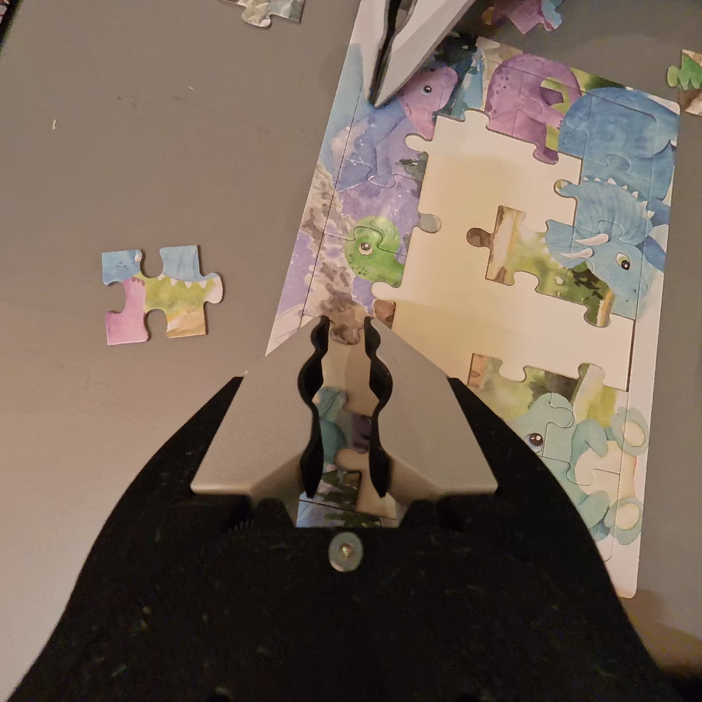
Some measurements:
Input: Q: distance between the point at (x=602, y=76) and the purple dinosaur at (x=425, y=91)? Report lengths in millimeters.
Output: 121 millimeters
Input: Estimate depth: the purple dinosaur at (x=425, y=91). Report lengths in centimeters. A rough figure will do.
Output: 18 centimeters
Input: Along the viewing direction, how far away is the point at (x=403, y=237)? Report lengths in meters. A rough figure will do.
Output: 0.16 meters
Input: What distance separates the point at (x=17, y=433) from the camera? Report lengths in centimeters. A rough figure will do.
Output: 13 centimeters
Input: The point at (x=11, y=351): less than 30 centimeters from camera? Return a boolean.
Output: true
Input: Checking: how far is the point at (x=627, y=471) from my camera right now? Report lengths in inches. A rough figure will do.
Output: 6 inches
